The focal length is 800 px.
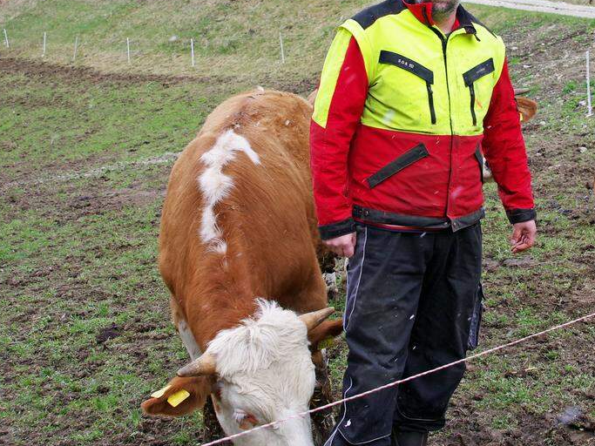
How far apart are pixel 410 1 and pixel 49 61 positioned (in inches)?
1282

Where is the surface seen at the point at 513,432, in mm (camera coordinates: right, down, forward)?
(1230, 1194, 4481)

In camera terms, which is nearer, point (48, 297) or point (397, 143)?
point (397, 143)

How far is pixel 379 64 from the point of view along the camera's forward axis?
3.48 meters

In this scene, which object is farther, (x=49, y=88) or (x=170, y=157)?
(x=49, y=88)

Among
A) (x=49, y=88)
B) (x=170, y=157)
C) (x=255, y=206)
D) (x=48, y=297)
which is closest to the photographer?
(x=255, y=206)

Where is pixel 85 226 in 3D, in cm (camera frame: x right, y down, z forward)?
(-306, 6, 1189)

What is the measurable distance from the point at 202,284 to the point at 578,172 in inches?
304

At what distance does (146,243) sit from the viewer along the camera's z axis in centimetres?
1041

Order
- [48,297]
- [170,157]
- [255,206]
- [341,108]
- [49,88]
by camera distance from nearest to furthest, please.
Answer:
[341,108]
[255,206]
[48,297]
[170,157]
[49,88]

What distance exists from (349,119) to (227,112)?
2473mm

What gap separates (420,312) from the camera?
149 inches

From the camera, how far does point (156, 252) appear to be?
9.92 meters

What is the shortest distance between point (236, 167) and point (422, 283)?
1.47 meters

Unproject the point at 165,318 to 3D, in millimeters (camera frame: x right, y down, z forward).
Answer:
(-1201, 876, 7454)

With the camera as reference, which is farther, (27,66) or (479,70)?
(27,66)

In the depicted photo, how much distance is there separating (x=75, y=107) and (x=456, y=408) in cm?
2228

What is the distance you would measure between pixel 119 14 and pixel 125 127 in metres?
19.0

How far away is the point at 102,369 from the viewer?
6.43 metres

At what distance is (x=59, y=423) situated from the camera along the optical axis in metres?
5.56

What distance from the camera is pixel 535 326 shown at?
597cm

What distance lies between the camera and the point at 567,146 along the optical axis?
38.3 feet

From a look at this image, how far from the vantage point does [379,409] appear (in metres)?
3.57
